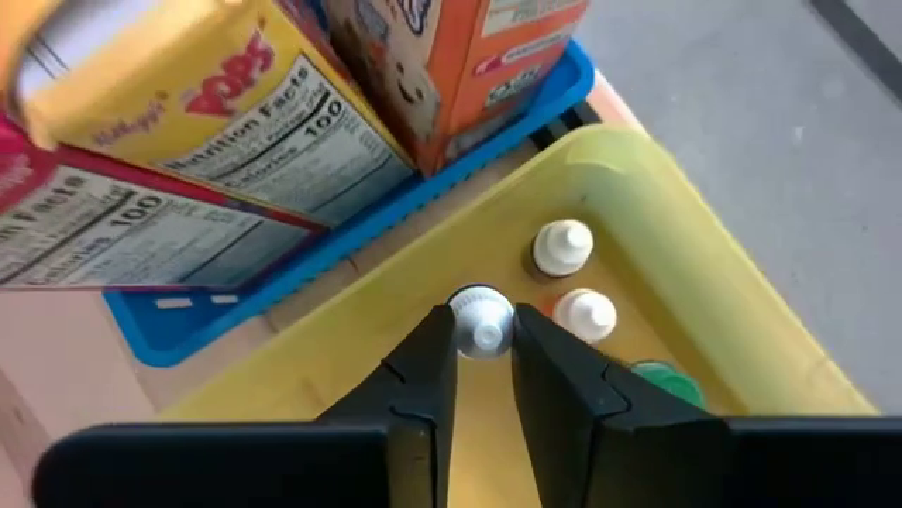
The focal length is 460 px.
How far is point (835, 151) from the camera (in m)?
1.06
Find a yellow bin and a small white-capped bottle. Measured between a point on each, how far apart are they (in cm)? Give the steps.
Yellow bin: pixel (709, 322), depth ≈ 14.4 cm
Small white-capped bottle: pixel (584, 316), depth ≈ 13.5 cm
Gap in the image plane ≈ 4.3 cm
Depth gap = 14.4 - 13.5 = 0.9 cm
Distance = sqrt(gap in the image plane^2 + depth gap^2) = sqrt(4.3^2 + 0.9^2) = 4.4 cm
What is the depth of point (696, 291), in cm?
13.9
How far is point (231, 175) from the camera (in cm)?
10.0
